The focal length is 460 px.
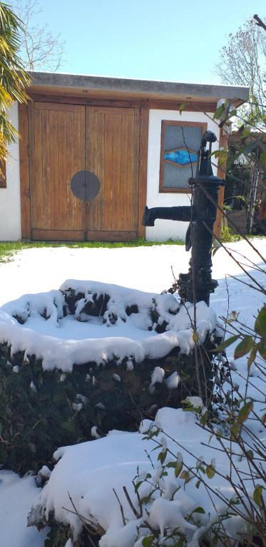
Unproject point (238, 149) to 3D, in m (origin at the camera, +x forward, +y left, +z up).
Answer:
(1.07, -0.25, 0.29)

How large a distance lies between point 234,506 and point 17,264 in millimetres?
5907

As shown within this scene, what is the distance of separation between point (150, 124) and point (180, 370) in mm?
8258

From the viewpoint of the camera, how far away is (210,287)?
7.91 feet

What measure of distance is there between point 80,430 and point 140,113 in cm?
851

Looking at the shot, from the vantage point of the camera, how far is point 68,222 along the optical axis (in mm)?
9680

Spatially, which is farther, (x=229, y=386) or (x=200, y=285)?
(x=229, y=386)

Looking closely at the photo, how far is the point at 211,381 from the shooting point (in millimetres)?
2285

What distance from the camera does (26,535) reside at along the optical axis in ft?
5.72

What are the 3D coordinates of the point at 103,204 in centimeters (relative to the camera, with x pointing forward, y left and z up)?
(973, 62, 147)

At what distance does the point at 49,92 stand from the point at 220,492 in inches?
353

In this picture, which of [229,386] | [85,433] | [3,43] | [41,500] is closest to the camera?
[41,500]

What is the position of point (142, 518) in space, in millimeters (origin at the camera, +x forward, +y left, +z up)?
(1232, -27, -658)

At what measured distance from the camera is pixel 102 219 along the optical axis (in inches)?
385

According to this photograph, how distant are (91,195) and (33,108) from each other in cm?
205

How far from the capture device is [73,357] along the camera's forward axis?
6.28ft

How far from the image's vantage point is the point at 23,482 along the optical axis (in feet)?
6.72

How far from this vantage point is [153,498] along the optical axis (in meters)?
1.30

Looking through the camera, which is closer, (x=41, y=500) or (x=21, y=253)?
(x=41, y=500)

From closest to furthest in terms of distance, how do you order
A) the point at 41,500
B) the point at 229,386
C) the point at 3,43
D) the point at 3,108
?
the point at 41,500 < the point at 229,386 < the point at 3,43 < the point at 3,108

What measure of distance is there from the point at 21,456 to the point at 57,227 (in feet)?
25.7

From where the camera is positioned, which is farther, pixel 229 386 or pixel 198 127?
pixel 198 127

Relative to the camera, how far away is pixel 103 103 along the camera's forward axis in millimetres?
9289
